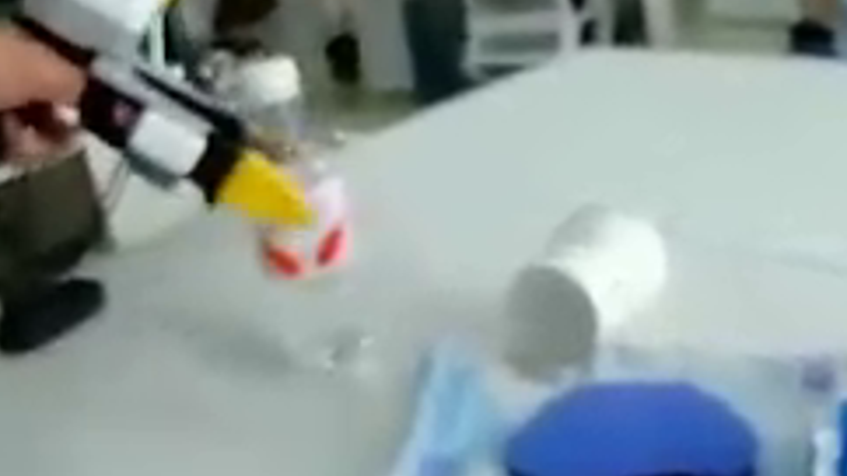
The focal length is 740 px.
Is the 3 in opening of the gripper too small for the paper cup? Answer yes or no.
No.
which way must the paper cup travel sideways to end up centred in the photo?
left
